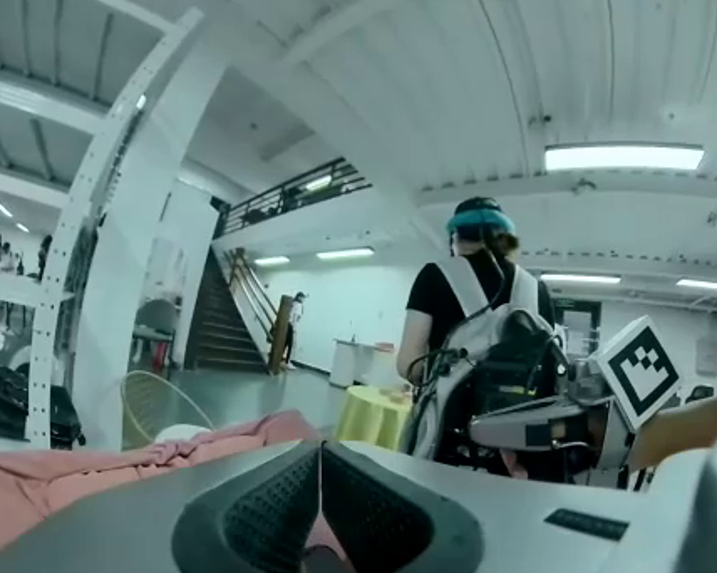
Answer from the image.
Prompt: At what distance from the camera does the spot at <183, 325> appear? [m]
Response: around 2.56 m

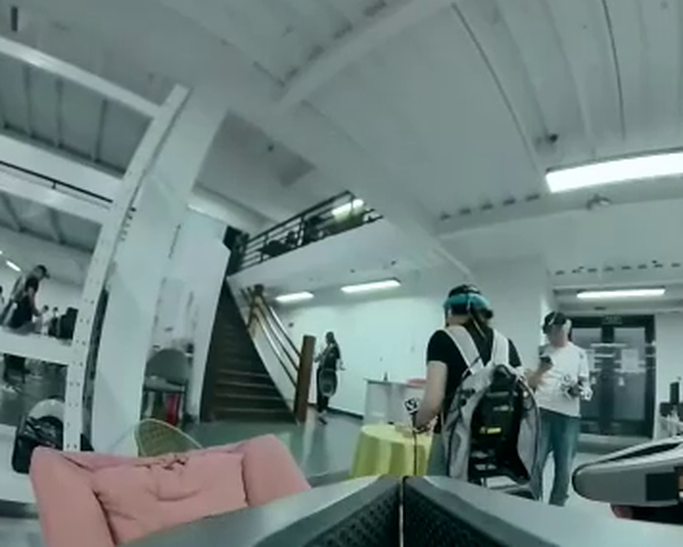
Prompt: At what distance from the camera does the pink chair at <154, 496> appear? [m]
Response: around 0.45 m

